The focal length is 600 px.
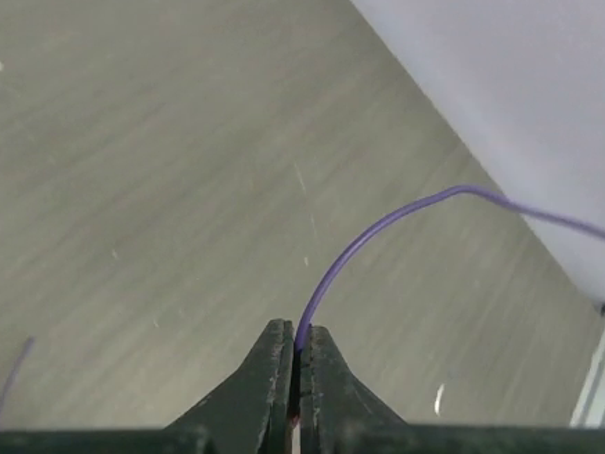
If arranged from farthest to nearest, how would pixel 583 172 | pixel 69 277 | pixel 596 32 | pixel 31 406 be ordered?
pixel 583 172, pixel 596 32, pixel 69 277, pixel 31 406

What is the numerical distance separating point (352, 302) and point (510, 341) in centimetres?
20.9

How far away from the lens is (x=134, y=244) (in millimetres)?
443

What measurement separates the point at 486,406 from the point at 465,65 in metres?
0.381

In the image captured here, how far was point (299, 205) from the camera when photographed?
1.778 ft

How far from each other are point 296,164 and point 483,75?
10.85 inches

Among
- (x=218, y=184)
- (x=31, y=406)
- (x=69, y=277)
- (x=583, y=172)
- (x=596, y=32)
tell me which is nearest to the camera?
(x=31, y=406)

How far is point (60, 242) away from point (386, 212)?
0.314 meters

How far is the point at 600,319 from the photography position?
0.737 m

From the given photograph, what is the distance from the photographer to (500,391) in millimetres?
593

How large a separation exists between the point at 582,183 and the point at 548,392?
0.807ft

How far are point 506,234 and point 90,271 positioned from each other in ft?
1.557

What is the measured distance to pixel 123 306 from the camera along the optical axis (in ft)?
1.378

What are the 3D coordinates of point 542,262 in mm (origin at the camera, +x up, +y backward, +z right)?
(-43, -713, 287)

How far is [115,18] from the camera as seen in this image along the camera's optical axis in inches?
20.07

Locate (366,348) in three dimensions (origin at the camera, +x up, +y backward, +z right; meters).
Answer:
(-0.107, -0.522, 0.056)

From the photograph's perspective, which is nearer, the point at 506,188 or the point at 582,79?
the point at 582,79

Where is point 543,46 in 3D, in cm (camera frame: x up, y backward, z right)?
(19.0, -64.0, 25.5)

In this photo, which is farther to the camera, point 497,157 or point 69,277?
point 497,157

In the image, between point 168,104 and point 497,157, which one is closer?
point 168,104

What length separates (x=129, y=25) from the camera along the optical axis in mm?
514

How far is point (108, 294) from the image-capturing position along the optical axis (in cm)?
41.8

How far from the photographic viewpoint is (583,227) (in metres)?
0.728
